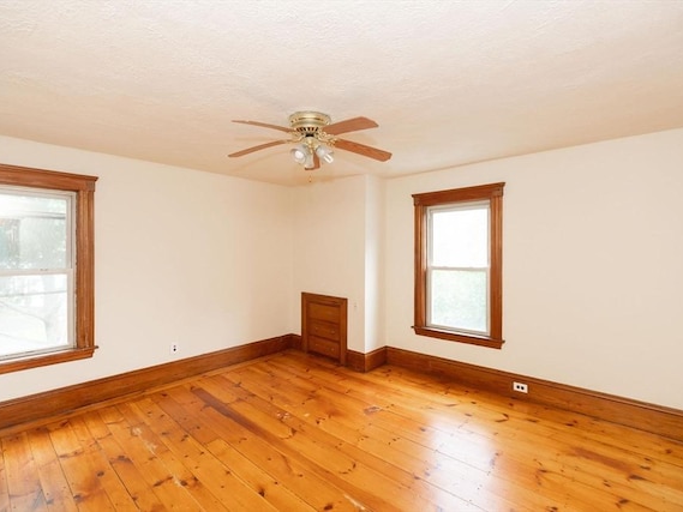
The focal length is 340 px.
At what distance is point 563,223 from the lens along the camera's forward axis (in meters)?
3.17

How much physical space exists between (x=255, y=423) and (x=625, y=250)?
11.6ft

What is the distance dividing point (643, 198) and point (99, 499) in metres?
4.50

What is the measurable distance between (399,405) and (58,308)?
3.41m

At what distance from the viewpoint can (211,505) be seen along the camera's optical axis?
201cm

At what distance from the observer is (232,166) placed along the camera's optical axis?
3.88 meters

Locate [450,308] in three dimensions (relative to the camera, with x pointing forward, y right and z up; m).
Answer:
(4.04, 1.32, -0.64)

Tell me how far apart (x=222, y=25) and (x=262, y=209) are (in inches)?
135

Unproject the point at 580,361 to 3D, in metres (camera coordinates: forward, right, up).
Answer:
(3.09, 2.21, -0.98)

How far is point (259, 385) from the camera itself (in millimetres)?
3784

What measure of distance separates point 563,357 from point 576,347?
16 centimetres

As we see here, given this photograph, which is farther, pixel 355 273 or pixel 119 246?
pixel 355 273

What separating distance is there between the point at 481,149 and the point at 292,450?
309 centimetres

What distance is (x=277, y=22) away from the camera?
1410 millimetres

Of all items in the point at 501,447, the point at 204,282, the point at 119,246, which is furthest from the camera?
the point at 204,282

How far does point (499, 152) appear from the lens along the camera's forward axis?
3.31 meters

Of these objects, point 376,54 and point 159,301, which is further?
point 159,301

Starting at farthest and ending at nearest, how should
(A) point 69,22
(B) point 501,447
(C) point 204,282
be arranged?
(C) point 204,282
(B) point 501,447
(A) point 69,22

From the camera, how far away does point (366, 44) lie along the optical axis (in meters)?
1.56

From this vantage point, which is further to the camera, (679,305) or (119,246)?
(119,246)

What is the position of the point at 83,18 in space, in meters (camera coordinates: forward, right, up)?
(1.40, -1.06, 0.98)

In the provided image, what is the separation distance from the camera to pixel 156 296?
3.79 meters

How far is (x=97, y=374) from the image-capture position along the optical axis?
3.36 m
